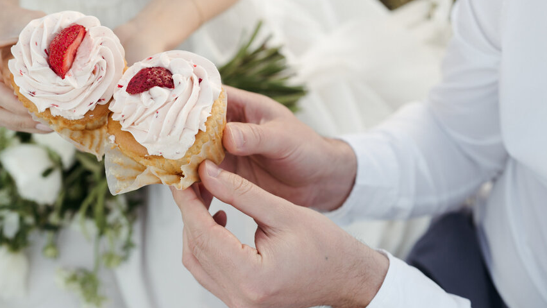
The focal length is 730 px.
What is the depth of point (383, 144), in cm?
48.8
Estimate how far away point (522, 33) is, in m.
0.405
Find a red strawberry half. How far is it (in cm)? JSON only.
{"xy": [65, 49], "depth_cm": 38.6}
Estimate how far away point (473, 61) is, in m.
0.453
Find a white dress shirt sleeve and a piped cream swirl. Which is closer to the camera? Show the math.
White dress shirt sleeve: at (450, 109), depth: about 48.5 cm
Piped cream swirl: at (81, 72), depth: about 39.0 cm
Compare the depths: 39.0 < 48.5
Closer to the camera: piped cream swirl
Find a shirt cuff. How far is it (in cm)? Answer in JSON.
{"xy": [369, 179], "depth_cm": 47.2}
